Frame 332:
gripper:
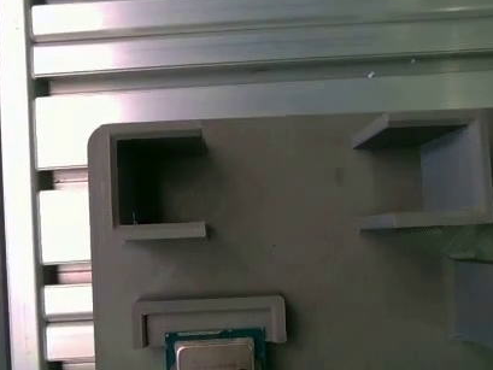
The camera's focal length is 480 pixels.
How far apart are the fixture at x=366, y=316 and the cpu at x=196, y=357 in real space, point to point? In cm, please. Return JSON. {"estimate_cm": 7.0}
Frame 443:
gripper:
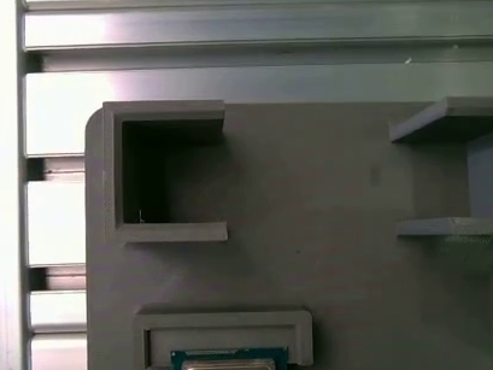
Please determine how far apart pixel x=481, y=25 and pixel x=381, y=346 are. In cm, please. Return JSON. {"estimate_cm": 12.5}
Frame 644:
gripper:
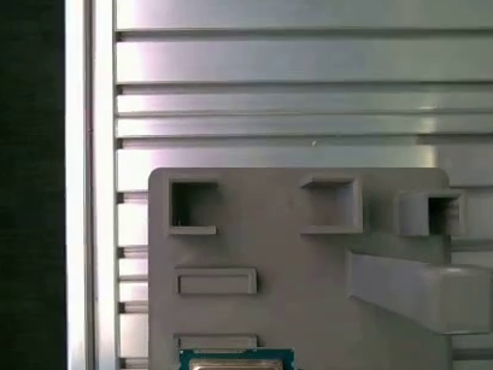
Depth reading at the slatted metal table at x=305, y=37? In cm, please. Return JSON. {"estimate_cm": 36.6}
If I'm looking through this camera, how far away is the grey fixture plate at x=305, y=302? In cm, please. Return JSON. {"estimate_cm": 33.9}
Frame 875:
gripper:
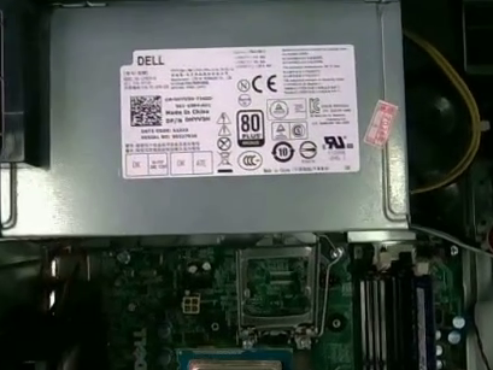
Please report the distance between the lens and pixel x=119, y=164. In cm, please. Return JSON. {"estimate_cm": 15.4}
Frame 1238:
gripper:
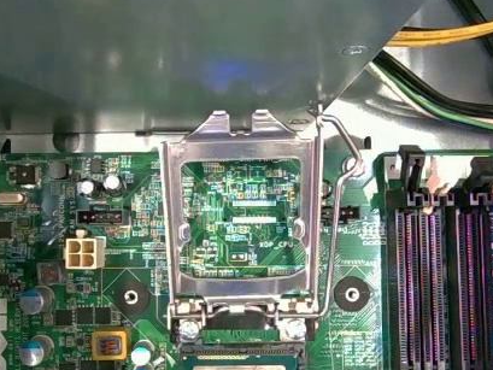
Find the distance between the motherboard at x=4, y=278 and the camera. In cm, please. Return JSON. {"estimate_cm": 15.6}
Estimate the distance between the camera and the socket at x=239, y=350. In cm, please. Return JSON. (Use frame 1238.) {"estimate_cm": 15.2}
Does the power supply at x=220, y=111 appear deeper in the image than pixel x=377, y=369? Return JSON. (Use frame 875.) {"estimate": false}
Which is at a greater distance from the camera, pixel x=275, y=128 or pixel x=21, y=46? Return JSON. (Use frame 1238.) {"estimate": "pixel x=275, y=128"}
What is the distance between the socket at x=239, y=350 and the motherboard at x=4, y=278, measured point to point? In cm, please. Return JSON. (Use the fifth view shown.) {"estimate_cm": 8.4}
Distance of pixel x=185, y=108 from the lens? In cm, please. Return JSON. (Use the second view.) {"estimate_cm": 13.0}
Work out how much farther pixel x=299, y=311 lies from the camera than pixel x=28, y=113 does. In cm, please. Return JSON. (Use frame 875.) {"estimate_cm": 14.8}
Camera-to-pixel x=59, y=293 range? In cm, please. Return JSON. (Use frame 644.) {"estimate_cm": 113.1}
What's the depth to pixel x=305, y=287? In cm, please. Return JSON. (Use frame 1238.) {"estimate_cm": 15.8}
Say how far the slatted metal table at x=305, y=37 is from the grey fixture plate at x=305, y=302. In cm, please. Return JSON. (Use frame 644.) {"estimate_cm": 19.5}
